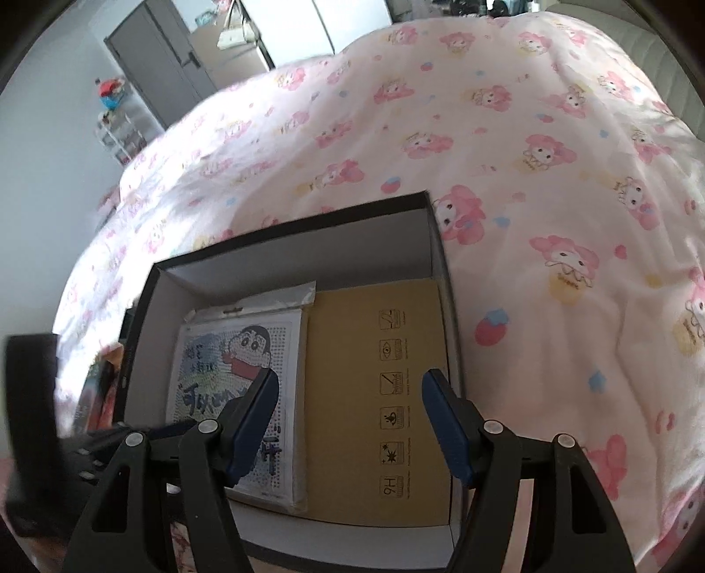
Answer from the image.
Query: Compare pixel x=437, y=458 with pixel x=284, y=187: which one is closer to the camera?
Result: In this photo, of pixel x=437, y=458 and pixel x=284, y=187, the one closer to the camera is pixel x=437, y=458.
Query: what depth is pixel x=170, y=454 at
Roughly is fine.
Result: In camera coordinates, pixel x=170, y=454 has a depth of 0.06 m.
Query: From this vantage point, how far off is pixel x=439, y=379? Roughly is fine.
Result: From where the picture was taken, pixel x=439, y=379 is about 0.10 m away.
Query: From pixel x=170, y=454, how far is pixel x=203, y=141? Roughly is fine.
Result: The direct distance between pixel x=170, y=454 and pixel x=203, y=141 works out to 0.83 m.
